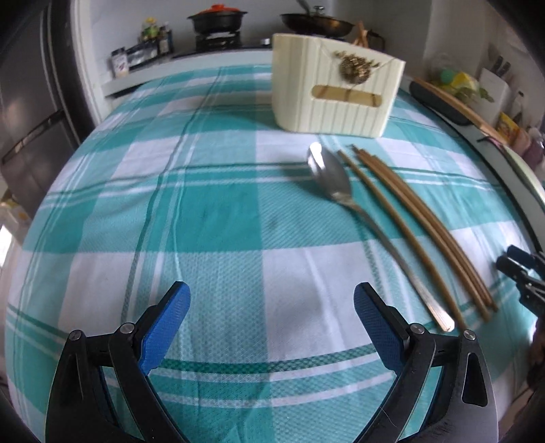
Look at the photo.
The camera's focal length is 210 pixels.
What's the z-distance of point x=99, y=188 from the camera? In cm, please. 18.1
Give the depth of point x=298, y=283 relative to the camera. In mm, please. 132
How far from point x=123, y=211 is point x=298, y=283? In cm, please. 16.6
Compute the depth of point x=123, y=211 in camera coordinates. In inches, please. 6.4
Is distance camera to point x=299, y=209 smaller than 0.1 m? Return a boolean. False
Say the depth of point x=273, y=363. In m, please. 0.101
